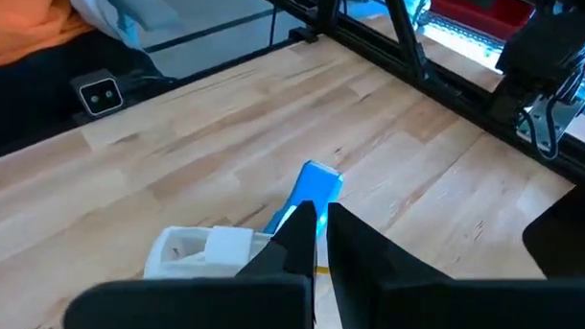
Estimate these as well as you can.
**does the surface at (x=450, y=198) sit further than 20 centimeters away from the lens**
yes

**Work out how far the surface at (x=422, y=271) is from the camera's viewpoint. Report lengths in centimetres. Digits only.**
6.2

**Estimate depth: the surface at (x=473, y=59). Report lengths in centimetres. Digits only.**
61.6

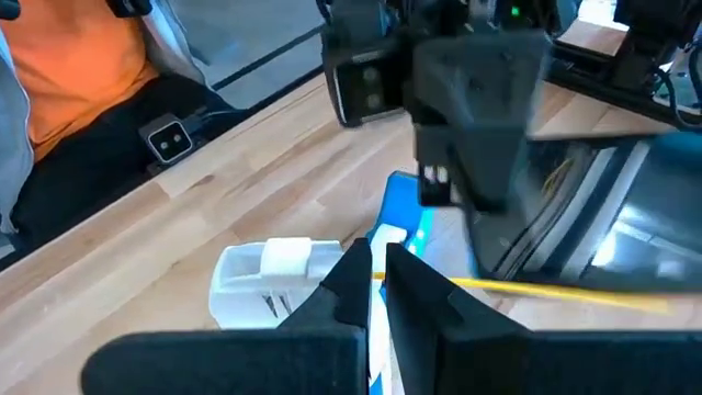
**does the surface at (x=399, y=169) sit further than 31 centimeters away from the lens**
yes

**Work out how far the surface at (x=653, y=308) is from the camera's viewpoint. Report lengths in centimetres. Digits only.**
29.3

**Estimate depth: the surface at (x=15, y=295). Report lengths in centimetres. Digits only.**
35.9

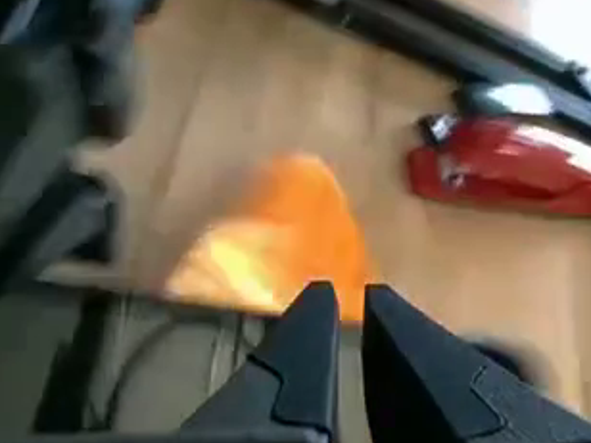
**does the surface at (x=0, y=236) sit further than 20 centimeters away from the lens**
no

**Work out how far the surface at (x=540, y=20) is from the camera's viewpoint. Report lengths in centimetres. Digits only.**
62.3

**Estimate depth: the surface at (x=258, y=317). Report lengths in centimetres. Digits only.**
35.1

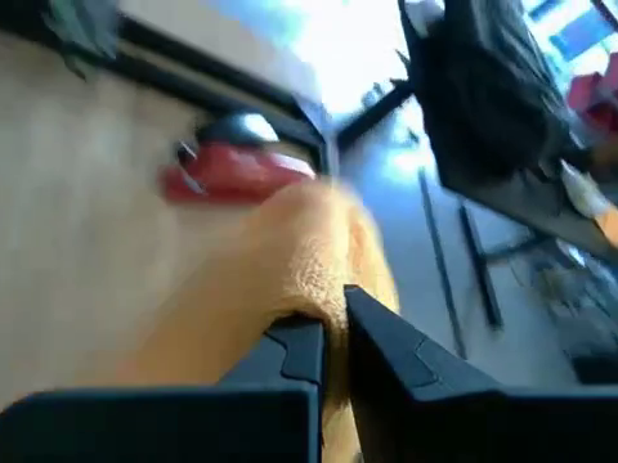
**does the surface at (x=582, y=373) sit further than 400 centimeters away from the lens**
no

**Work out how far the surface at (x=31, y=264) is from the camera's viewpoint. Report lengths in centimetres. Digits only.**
32.9

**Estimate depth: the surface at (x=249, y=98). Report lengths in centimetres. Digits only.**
54.3

